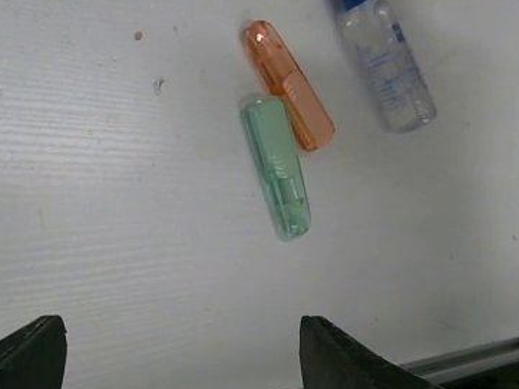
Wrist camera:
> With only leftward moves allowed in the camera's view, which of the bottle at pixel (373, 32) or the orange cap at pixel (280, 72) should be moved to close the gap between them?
the bottle
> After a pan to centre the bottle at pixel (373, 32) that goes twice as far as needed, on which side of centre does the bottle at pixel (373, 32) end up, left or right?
left
